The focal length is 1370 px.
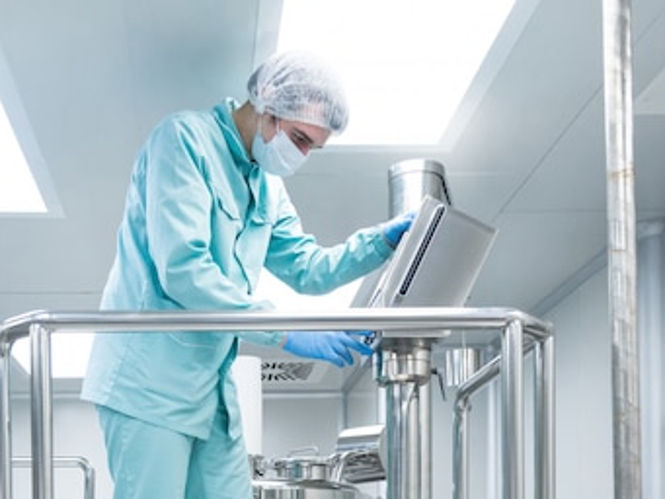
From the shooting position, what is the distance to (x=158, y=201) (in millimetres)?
2210

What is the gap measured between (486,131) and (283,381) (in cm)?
401

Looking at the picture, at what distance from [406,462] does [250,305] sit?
33cm

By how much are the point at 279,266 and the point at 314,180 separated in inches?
50.1

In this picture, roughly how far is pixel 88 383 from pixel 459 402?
63 cm

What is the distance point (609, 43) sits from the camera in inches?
75.0

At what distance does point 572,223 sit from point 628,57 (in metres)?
2.68

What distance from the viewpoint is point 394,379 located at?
6.98ft

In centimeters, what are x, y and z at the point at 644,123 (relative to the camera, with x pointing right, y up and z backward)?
(78, 32, -351)

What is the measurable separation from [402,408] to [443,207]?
0.32 metres

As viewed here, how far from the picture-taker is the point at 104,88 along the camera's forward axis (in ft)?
10.3

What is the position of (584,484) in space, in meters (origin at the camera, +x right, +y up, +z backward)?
(0.92, -0.86, -5.09)

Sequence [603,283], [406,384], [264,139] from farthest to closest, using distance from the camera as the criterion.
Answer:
[603,283], [264,139], [406,384]

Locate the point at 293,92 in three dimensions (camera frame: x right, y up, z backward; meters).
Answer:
(-0.07, 0.29, -2.50)

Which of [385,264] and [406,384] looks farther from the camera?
[385,264]

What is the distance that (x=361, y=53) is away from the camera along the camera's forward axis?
3101mm

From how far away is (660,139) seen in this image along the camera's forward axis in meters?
3.64

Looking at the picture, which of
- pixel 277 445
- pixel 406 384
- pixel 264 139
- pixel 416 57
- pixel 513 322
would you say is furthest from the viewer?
pixel 277 445

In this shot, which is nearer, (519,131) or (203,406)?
(203,406)

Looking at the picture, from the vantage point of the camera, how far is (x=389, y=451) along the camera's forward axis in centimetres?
208

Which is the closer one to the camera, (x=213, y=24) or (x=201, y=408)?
(x=201, y=408)

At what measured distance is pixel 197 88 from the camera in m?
3.18

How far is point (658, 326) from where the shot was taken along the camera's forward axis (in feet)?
14.2
